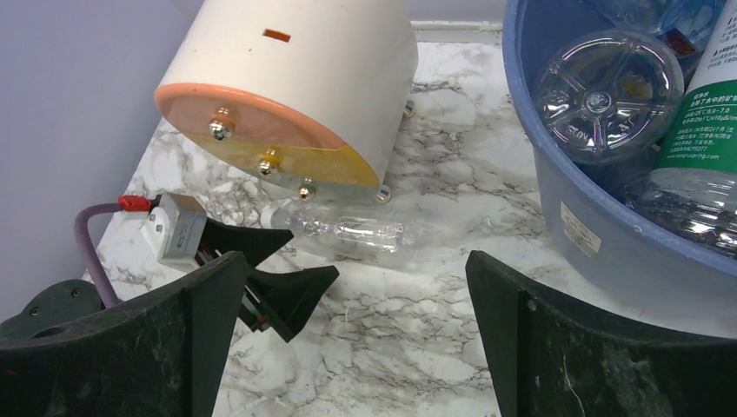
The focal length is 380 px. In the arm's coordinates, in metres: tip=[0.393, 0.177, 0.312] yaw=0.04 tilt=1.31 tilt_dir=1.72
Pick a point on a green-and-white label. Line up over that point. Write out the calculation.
Green-and-white label: pixel (700, 145)
Spot straight below the gripper: (472, 328)
Error right in the image ~ 0.136 m
Error up in the image ~ 0.039 m
Image right, in the arm's axes = (cos(yaw), sin(yaw)) = (cos(0.04), sin(0.04)) = (0.999, 0.040)
Image up, in the arm's axes = (-sin(yaw), cos(yaw)) = (-0.040, 0.999)
Move = error right * image right + error up * image up = 0.136 * (0.999, 0.040) + 0.039 * (-0.040, 0.999) = (0.134, 0.044) m
Goal = tip + move = (0.393, 0.177) + (0.134, 0.044) = (0.527, 0.221) m
Distance to move = sqrt(0.134**2 + 0.044**2) = 0.141 m
Lined up already (within 0.02 m)? 0.141 >= 0.02, so no
